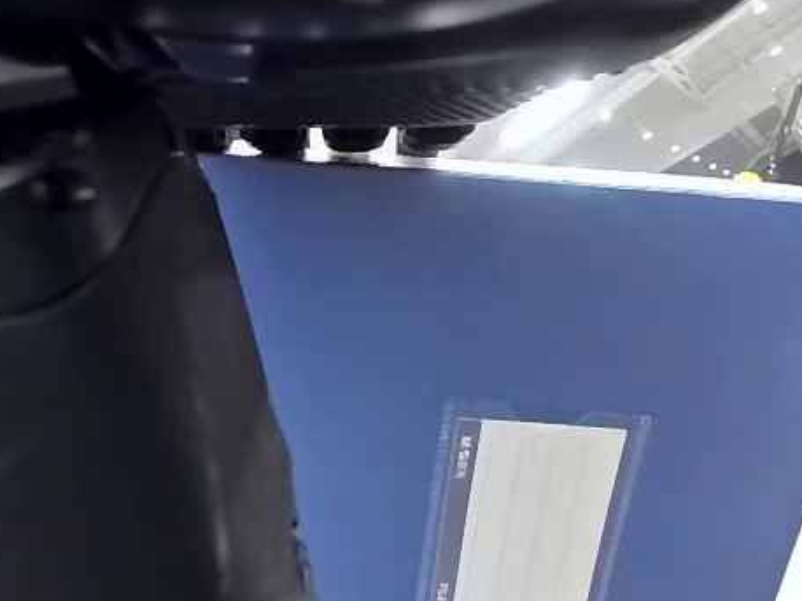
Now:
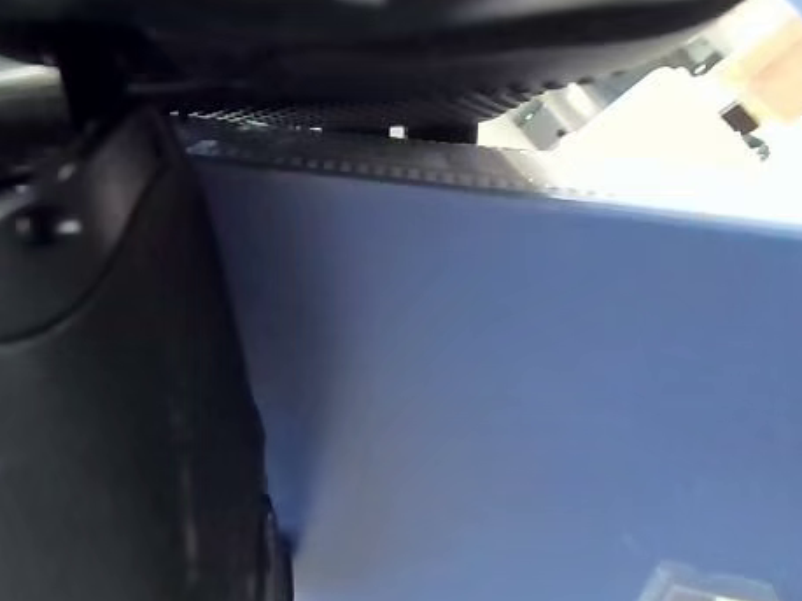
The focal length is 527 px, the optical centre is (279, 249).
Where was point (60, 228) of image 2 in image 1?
moved
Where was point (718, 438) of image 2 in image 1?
out of view
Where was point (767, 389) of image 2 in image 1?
out of view
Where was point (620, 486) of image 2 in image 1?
out of view
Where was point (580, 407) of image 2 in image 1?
out of view
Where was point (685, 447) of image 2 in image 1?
out of view
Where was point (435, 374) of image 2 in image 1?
out of view
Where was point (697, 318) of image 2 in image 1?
out of view
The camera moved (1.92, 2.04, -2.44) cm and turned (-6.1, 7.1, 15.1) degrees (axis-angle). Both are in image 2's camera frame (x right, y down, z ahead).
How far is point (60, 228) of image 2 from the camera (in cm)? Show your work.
Same point in image 1: it moved, so can't triangulate
Depth ~ 4.9 cm
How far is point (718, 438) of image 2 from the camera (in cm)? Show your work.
Same point in image 1: out of view, so can't triangulate
Depth ~ 8.4 cm
